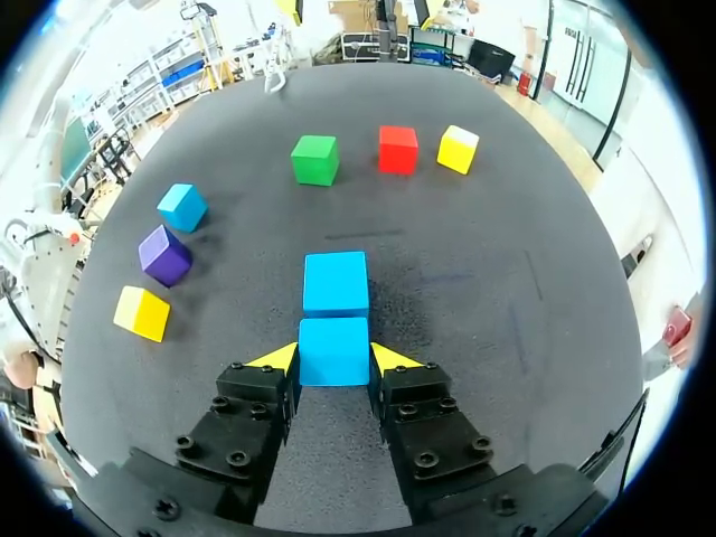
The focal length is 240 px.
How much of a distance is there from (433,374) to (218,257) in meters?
0.157

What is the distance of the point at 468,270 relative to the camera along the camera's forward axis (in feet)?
0.457

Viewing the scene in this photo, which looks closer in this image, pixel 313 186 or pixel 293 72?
pixel 313 186

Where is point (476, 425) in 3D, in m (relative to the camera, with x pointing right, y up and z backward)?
(0.074, -0.092, -0.091)

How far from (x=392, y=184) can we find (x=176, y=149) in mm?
326

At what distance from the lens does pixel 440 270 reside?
0.464 ft

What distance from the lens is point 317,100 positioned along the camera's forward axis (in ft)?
0.934

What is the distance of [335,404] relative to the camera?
0.351 feet

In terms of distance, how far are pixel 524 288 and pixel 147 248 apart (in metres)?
0.273

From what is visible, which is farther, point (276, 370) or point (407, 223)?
point (407, 223)

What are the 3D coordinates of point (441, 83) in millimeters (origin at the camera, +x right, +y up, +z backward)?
(184, 328, -319)

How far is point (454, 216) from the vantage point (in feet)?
0.531

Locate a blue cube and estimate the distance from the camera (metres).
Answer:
[333,347], 0.091 metres

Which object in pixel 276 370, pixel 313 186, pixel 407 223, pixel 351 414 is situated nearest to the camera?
pixel 276 370

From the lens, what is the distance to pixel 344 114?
0.825ft

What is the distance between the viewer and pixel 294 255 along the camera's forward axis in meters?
0.154

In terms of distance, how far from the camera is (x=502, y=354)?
0.110m

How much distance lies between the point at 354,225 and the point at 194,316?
0.129m
